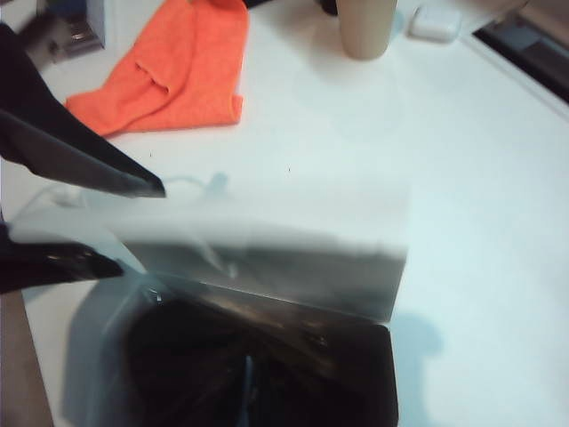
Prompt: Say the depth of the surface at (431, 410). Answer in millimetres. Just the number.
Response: 302

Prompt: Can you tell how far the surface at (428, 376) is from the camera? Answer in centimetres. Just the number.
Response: 31.3

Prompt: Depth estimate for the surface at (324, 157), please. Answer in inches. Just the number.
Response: 16.7

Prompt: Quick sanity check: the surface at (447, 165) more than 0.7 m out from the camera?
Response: no

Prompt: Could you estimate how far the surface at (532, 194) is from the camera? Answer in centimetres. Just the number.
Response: 37.3

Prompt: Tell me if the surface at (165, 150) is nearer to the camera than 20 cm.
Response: no

